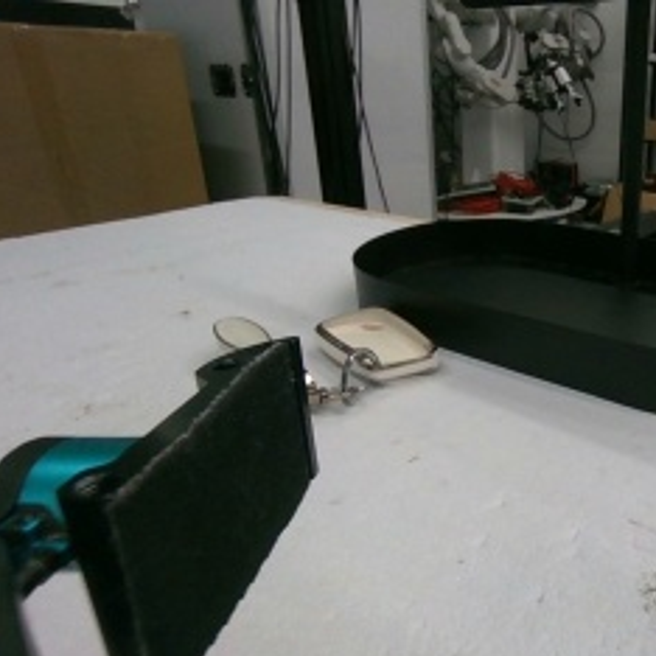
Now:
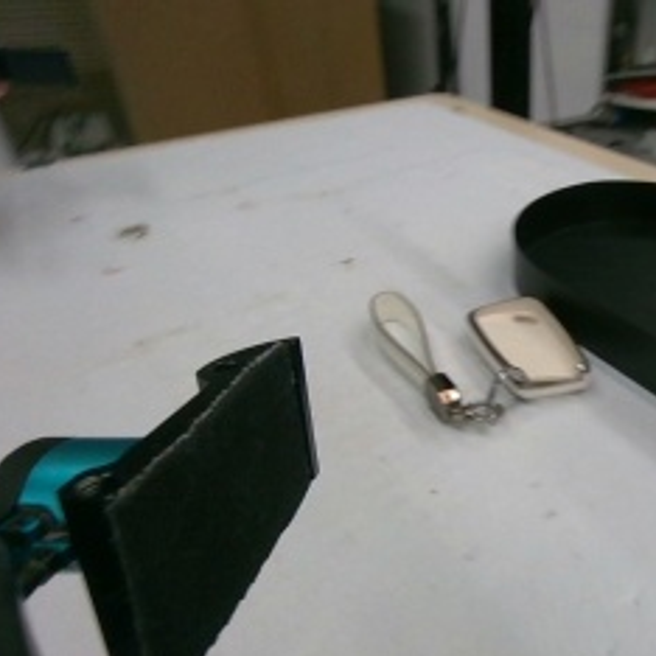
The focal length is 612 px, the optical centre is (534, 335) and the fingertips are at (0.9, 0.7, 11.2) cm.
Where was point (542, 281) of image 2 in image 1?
[387, 288]
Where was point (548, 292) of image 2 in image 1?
[394, 299]
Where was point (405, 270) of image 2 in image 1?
[247, 312]
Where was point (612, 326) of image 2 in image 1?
[460, 316]
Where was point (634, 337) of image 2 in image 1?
[481, 323]
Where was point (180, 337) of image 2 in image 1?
out of view
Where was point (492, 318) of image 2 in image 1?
[340, 328]
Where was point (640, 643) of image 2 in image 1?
[510, 530]
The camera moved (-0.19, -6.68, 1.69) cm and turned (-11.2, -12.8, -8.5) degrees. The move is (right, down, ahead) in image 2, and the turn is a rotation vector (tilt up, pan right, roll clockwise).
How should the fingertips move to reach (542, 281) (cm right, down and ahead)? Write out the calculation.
Same point in image 1: (387, 288)
Lens distortion: small
Corrected for the turn = (387, 288) rotated by (11.2, 12.8, 8.5) degrees = (541, 156)
Parallax in y = 156 - 281 = -125 px
Pixels from centre = 156 - 335 = -179 px
Depth = (focal length * move down - pixels from centre * move ahead) / parallax = (612 * (-6.68) - (-179) * 1.69) / (-125) = (-4088.16 - (-302.51)) / (-125) = -3785.65 / (-125) = 30.3 cm
Right of the camera = (x - centre x) * depth / focal length = (542 - 534) * 30.3 / 612 = 0.4 cm
Down from the camera = (y - centre y) * depth / focal length = (281 - 335) * 30.3 / 612 = -2.7 cm
Offset = (right, down, depth) - fingertips = (0.4, -2.7, 30.3) - (0.9, 0.7, 11.2) = (-0.5, -3.4, 19.1) cm
Between the fingers? no
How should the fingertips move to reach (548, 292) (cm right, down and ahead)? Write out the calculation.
Same point in image 1: (394, 299)
Lens distortion: small
Corrected for the turn = (394, 299) rotated by (11.2, 12.8, 8.5) degrees = (547, 168)
Parallax in y = 168 - 292 = -124 px
Pixels from centre = 168 - 335 = -167 px
Depth = (focal length * move down - pixels from centre * move ahead) / parallax = (612 * (-6.68) - (-167) * 1.69) / (-124) = (-4088.16 - (-282.23)) / (-124) = -3805.93 / (-124) = 30.7 cm
Right of the camera = (x - centre x) * depth / focal length = (548 - 534) * 30.7 / 612 = 0.7 cm
Down from the camera = (y - centre y) * depth / focal length = (292 - 335) * 30.7 / 612 = -2.2 cm
Offset = (right, down, depth) - fingertips = (0.7, -2.2, 30.7) - (0.9, 0.7, 11.2) = (-0.2, -2.9, 19.5) cm
Between the fingers? no
